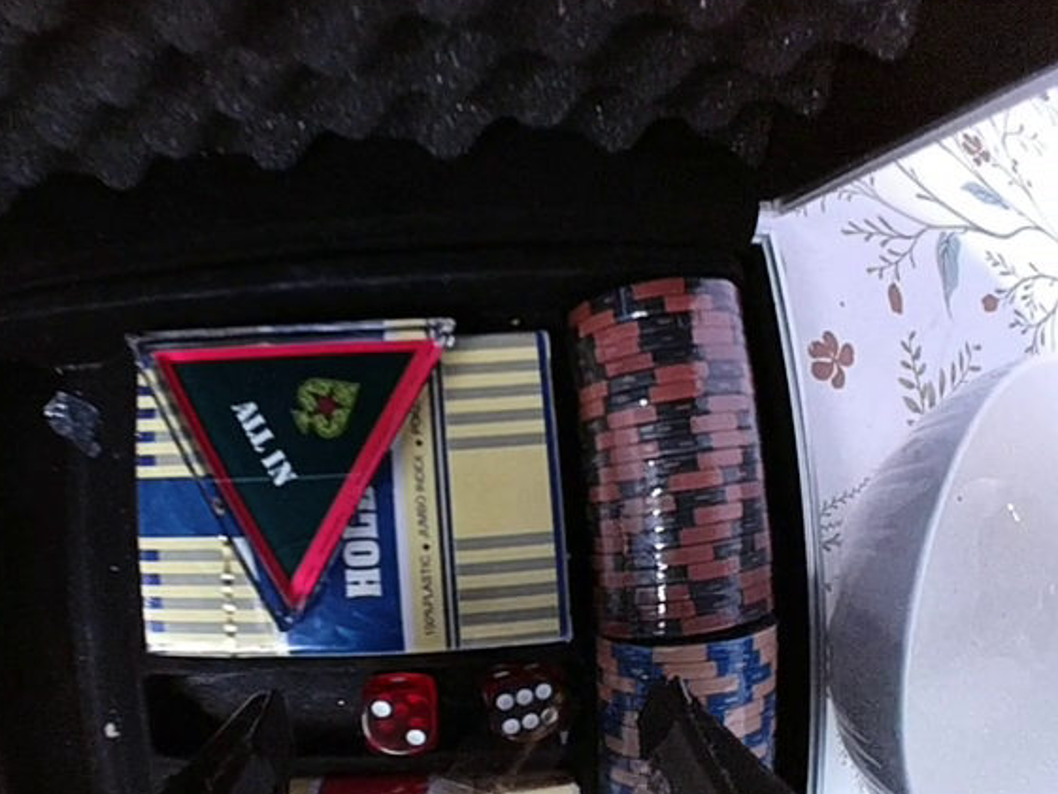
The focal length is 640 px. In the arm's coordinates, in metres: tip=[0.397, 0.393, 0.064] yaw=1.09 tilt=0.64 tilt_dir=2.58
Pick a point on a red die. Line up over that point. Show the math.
Red die: pixel (400, 719)
Going straight down, the gripper lands at: (457, 675)
Error right in the image ~ -0.012 m
Error up in the image ~ -0.010 m
Image right, in the arm's axes = (cos(yaw), sin(yaw)) = (cos(1.09), sin(1.09)) = (0.462, 0.887)
Image up, in the arm's axes = (-sin(yaw), cos(yaw)) = (-0.887, 0.462)
Move = error right * image right + error up * image up = -0.012 * (0.462, 0.887) + (-0.010) * (-0.887, 0.462) = (0.003, -0.015) m
Target = tip + move = (0.397, 0.393) + (0.003, -0.015) = (0.400, 0.378) m
Length of the move = sqrt(0.003**2 + (-0.015)**2) = 0.015 m
Lined up to begin with (within 0.02 m)? 0.015 < 0.02, so yes
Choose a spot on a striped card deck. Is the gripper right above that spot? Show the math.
Striped card deck: pixel (449, 562)
Going straight down, the gripper lands at: (457, 675)
Error right in the image ~ -0.001 m
Error up in the image ~ 0.024 m
Image right, in the arm's axes = (cos(yaw), sin(yaw)) = (cos(1.09), sin(1.09)) = (0.462, 0.887)
Image up, in the arm's axes = (-sin(yaw), cos(yaw)) = (-0.887, 0.462)
Move = error right * image right + error up * image up = -0.001 * (0.462, 0.887) + 0.024 * (-0.887, 0.462) = (-0.022, 0.010) m
Target = tip + move = (0.397, 0.393) + (-0.022, 0.010) = (0.375, 0.403) m
Length of the move = sqrt((-0.022)**2 + 0.010**2) = 0.024 m
Lined up (within 0.02 m)? 0.024 >= 0.02, so no
